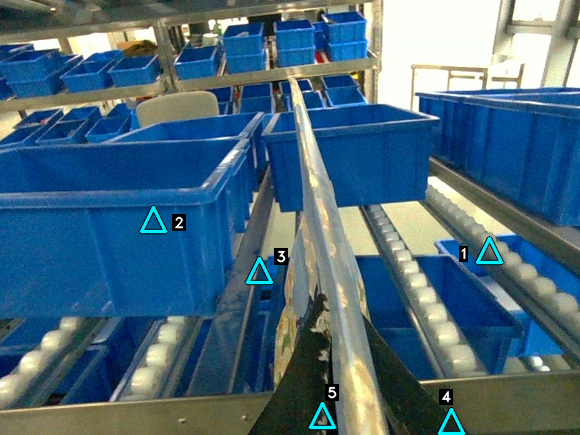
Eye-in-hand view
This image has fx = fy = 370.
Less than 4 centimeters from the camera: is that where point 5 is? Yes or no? No
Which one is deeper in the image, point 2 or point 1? point 1
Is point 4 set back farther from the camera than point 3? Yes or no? No
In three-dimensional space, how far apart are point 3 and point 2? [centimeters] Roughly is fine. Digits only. 16
